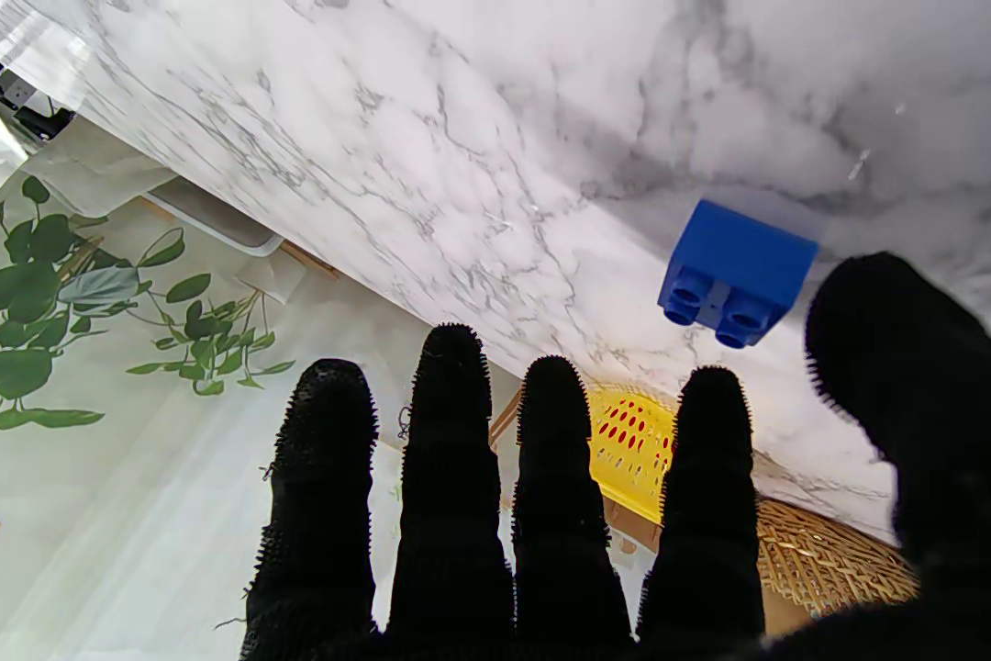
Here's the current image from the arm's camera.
The blue block at (740, 263) is roughly 3.1 cm across.
The Euclidean distance from the yellow basket at (630, 442) to the blue block at (740, 263) measures 22.4 cm.
The blue block at (740, 263) has a depth from the camera of 12.4 cm.
